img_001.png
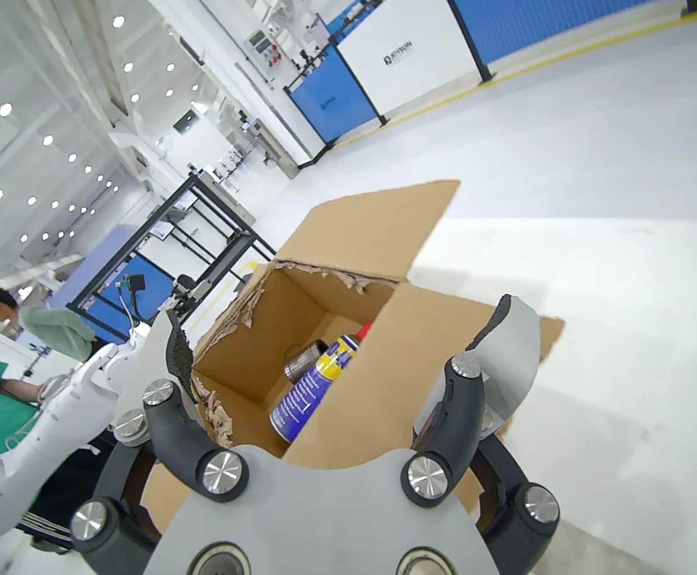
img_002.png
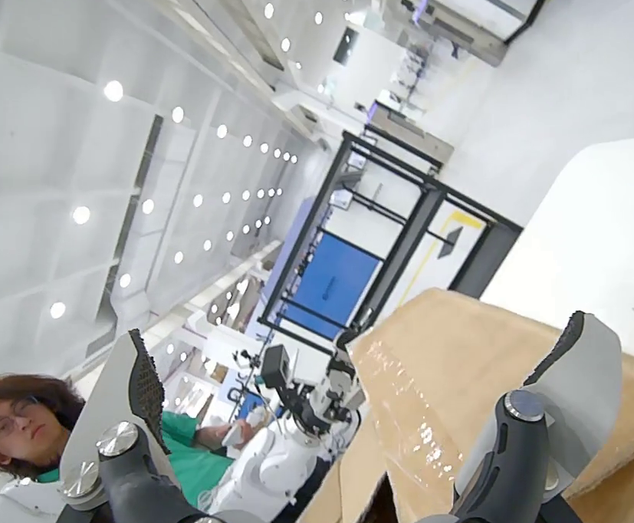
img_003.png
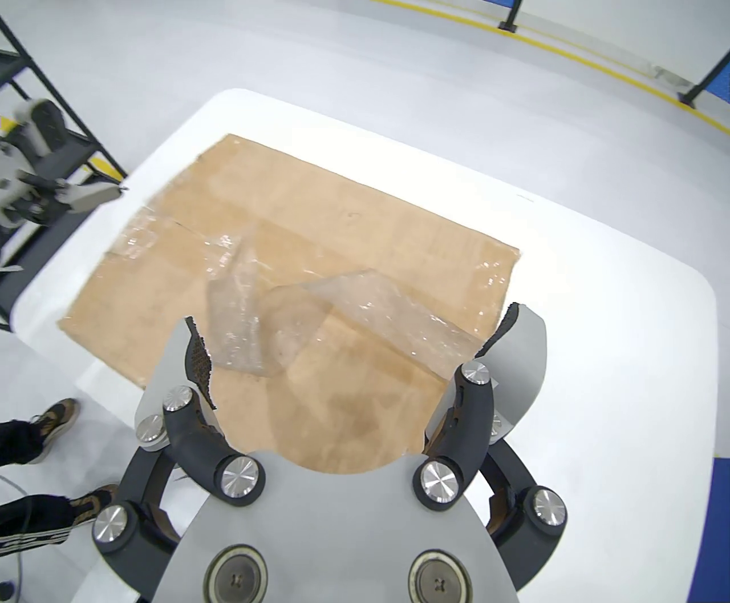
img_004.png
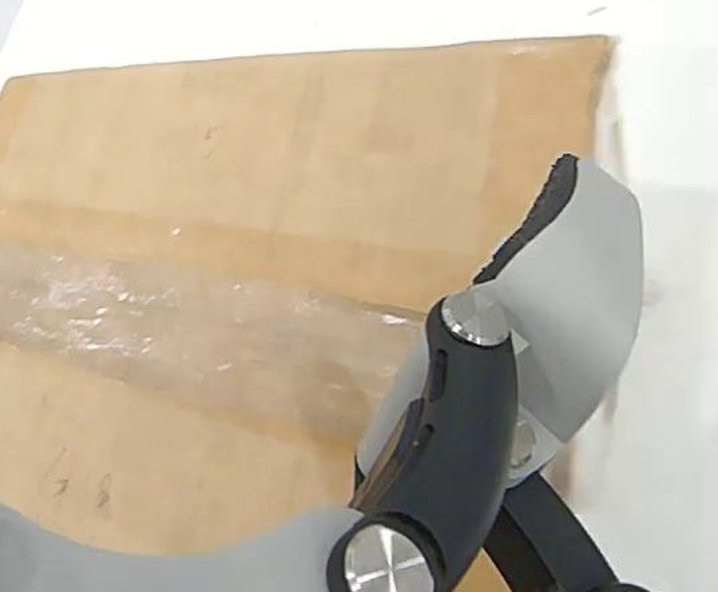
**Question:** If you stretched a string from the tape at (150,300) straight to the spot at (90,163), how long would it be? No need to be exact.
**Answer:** ~8cm

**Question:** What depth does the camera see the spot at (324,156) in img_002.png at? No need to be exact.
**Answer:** ~634cm

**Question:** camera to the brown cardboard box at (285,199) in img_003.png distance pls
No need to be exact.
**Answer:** ~25cm

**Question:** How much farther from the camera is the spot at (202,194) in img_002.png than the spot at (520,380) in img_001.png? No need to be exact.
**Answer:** 583cm

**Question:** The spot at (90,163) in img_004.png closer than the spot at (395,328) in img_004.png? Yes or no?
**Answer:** no

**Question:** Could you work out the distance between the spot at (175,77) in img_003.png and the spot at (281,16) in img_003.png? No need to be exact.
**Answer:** ~97cm

